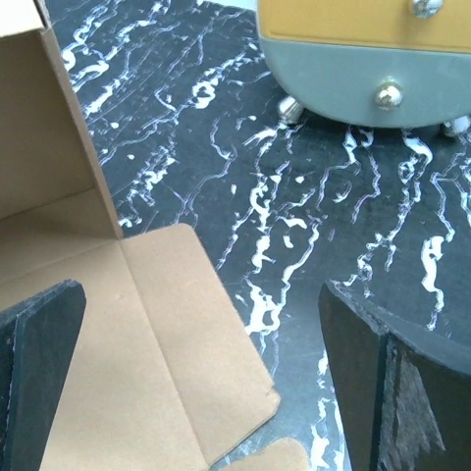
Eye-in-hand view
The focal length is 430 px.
Hey, can you tell whether the metal knob located at (389, 93) is left or right of the gripper in this picture?
right
If the gripper were moved 42 cm forward, would its fingertips pass beyond the metal knob located at (389, 93)? (Y/N)
Y
